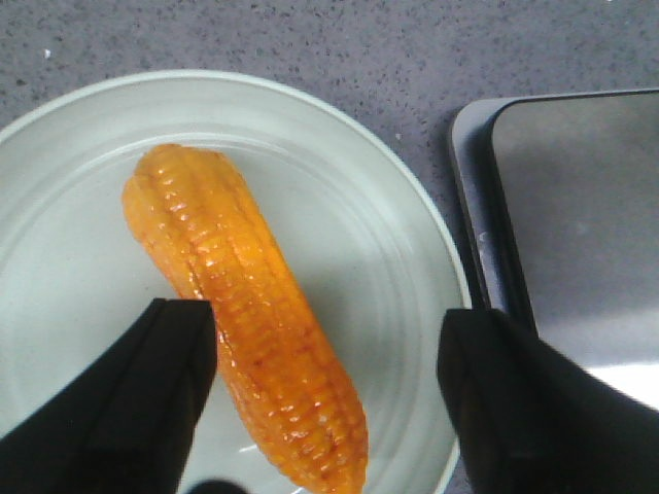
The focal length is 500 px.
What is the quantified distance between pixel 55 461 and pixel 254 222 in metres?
0.11

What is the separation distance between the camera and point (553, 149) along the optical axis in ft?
0.73

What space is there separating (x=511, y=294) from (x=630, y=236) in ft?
0.20

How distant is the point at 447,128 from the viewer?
0.24 m

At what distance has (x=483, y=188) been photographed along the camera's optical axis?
0.727 ft

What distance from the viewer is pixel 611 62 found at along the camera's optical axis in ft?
0.90

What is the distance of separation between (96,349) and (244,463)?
0.07 m

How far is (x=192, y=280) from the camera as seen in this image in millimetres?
166

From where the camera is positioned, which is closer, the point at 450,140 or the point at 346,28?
the point at 450,140

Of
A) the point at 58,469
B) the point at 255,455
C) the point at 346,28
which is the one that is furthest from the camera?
the point at 346,28

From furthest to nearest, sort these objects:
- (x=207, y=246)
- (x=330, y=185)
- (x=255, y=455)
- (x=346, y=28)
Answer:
1. (x=346, y=28)
2. (x=330, y=185)
3. (x=255, y=455)
4. (x=207, y=246)

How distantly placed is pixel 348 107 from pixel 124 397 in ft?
0.59

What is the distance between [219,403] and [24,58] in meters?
0.16

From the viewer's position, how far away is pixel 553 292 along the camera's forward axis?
20.7cm

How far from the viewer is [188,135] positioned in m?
0.21

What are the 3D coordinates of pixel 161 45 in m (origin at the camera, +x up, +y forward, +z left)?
(0.078, 0.223, 0.074)

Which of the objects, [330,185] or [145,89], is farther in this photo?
[330,185]

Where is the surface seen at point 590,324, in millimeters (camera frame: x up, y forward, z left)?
(-41, 207, -106)

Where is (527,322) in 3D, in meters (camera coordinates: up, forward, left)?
(-0.039, 0.204, -0.079)

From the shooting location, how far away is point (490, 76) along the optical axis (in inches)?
10.12

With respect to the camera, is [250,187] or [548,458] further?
[250,187]

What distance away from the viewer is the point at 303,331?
168mm

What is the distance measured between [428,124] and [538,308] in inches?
3.85
